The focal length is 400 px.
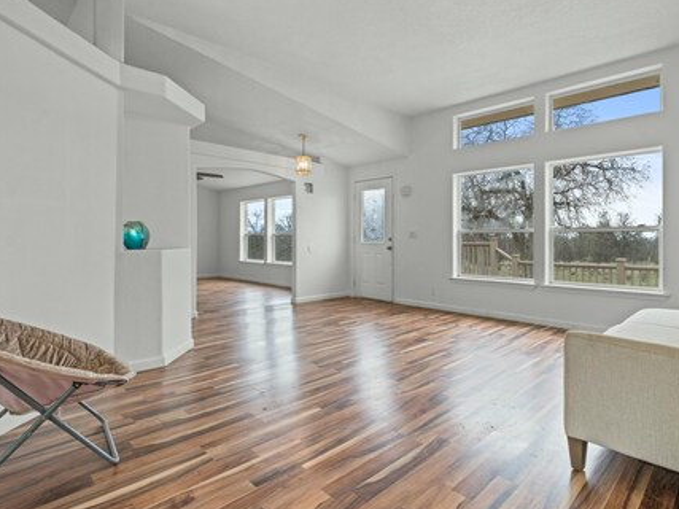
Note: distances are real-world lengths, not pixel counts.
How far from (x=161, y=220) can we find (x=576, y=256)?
181 inches

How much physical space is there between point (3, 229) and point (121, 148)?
1.21 metres

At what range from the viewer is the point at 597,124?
405cm

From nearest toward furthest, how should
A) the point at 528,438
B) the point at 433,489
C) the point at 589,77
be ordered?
the point at 433,489
the point at 528,438
the point at 589,77

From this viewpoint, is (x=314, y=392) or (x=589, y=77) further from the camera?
(x=589, y=77)

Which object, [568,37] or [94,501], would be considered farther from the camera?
[568,37]

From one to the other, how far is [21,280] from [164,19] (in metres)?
2.76

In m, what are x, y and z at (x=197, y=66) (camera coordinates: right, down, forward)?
(-1.52, -2.12, 4.67)

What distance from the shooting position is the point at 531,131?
470 centimetres

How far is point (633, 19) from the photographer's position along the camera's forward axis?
3.05 m

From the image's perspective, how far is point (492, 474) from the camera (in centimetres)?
176

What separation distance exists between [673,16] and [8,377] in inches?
200

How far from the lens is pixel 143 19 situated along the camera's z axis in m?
4.06

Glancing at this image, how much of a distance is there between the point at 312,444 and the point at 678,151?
430 cm

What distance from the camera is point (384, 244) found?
6.98 meters

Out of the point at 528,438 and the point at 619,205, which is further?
the point at 619,205

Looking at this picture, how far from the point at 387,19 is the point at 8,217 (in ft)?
10.2

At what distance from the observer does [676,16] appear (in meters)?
2.96

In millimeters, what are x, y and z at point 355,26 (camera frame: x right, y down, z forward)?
(183, -2149, 3653)

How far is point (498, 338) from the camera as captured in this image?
4090 mm

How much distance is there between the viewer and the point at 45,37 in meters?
2.64

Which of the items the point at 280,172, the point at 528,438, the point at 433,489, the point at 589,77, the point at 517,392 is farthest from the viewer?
the point at 280,172

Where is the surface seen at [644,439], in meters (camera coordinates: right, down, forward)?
(1.26, 0.76, 1.47)
